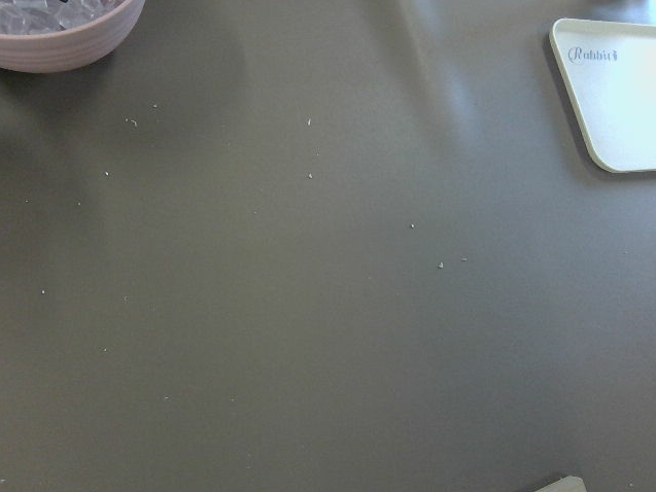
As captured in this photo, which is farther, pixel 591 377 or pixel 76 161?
pixel 591 377

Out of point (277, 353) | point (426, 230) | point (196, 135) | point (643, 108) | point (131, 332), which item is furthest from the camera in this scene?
point (643, 108)

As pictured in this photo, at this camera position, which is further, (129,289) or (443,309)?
(443,309)

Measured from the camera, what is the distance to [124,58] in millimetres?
449

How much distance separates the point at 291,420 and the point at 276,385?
3.1 cm

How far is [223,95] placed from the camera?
0.47m

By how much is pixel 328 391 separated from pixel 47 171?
299mm

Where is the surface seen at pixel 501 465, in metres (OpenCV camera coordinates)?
(0.156, 0.199, 0.431)

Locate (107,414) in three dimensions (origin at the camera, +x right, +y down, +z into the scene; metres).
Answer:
(-0.165, 0.126, 0.358)

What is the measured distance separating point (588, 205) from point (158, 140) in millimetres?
473

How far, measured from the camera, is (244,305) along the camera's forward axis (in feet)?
1.35

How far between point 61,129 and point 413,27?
39.4cm

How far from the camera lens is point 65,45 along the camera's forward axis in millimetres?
354

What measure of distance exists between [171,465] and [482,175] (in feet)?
1.35

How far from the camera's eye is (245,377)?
393 mm

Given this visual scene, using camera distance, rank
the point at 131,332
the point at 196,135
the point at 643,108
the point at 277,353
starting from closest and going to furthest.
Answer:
the point at 131,332 → the point at 277,353 → the point at 196,135 → the point at 643,108

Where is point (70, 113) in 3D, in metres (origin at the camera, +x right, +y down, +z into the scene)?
(-0.225, -0.116, 0.419)

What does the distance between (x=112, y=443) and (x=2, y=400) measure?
8.3 centimetres

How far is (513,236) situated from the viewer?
1.677 feet

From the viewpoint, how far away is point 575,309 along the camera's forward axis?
0.51 metres

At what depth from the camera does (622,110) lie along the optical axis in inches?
24.31

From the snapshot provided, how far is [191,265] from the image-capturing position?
0.41m

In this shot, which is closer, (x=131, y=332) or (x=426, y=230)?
(x=131, y=332)
